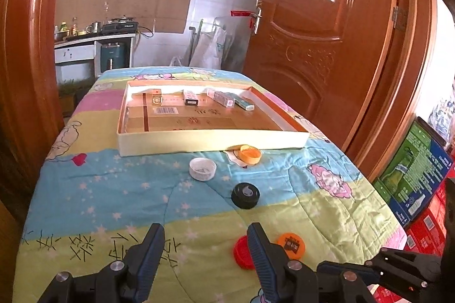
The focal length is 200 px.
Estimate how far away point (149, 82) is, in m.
0.374
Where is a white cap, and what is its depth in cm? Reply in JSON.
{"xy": [203, 168], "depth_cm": 22.3}
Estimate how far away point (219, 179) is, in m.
0.227
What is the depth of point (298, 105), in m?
0.765
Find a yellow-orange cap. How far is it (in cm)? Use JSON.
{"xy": [291, 242], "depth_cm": 16.3}
